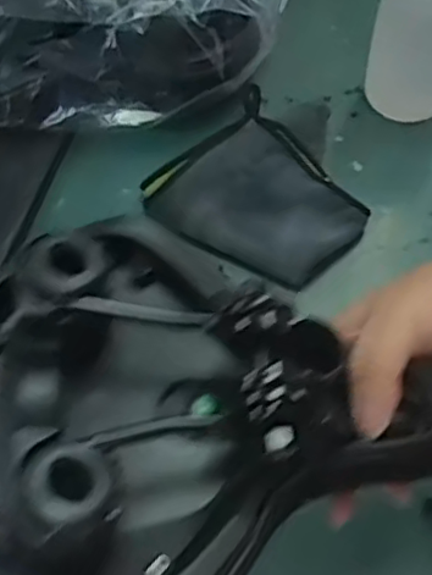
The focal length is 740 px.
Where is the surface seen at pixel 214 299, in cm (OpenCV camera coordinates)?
(-0.1, 0.6, 34.0)

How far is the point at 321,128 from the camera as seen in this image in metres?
0.629

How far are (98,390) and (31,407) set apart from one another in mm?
46

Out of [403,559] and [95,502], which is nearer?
[95,502]

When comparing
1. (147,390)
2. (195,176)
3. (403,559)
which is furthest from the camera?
(195,176)

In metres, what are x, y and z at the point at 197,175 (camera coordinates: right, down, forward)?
(-0.015, -0.089, 0.588)

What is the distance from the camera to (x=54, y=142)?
651 mm

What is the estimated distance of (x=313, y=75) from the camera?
69.7 centimetres

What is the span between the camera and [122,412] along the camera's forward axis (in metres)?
0.329

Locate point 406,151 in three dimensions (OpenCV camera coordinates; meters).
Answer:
(0.164, -0.117, 0.654)

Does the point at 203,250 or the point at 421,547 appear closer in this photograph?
the point at 421,547

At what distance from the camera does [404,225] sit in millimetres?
619

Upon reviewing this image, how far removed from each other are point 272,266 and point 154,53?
0.657ft

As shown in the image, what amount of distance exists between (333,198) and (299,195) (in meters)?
0.028

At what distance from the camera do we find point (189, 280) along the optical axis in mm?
343

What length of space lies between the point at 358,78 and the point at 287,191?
0.177 m

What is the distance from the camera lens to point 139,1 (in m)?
0.588

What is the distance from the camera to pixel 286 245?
23.14 inches

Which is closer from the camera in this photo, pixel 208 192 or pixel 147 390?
pixel 147 390

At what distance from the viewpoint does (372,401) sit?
1.111 ft

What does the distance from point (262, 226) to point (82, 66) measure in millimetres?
202

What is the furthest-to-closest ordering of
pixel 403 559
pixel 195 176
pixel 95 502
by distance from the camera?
pixel 195 176, pixel 403 559, pixel 95 502

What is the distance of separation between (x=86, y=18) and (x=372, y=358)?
0.392 meters
